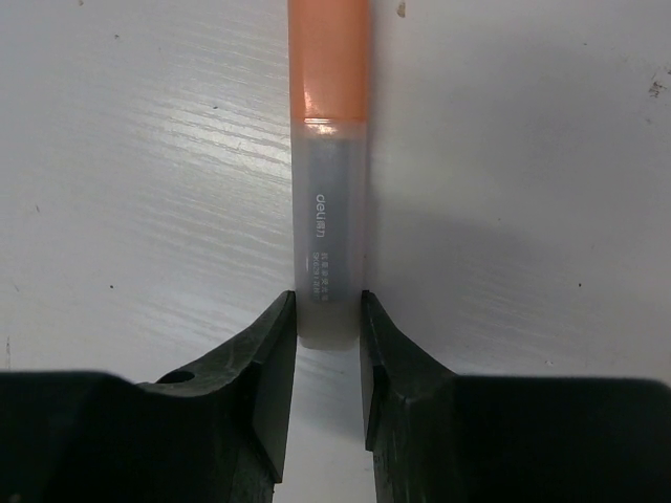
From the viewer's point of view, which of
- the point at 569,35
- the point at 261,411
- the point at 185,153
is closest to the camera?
the point at 261,411

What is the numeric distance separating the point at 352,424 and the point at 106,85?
152 millimetres

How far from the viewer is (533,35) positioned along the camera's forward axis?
4.79 inches

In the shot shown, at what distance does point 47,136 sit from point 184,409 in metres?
0.15

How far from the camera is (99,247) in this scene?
0.15 metres

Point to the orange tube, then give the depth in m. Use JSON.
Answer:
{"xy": [328, 157], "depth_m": 0.127}

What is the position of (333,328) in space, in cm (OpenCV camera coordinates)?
(-0.4, 2.8, 14.2)

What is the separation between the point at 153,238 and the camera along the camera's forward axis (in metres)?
0.15

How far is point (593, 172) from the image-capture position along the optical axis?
129 mm

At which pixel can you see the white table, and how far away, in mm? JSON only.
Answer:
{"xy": [127, 157], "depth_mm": 144}

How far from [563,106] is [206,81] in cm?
11.4

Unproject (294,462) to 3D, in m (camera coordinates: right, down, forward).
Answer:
(-0.021, 0.088, 0.168)

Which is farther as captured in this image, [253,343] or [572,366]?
[572,366]

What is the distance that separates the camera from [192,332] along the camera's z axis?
158 millimetres

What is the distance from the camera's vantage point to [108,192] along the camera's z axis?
14.8cm

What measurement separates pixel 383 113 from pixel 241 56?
49mm

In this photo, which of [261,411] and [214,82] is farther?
[214,82]

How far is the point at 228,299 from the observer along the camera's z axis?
0.503 ft

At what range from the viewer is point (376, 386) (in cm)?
6.8
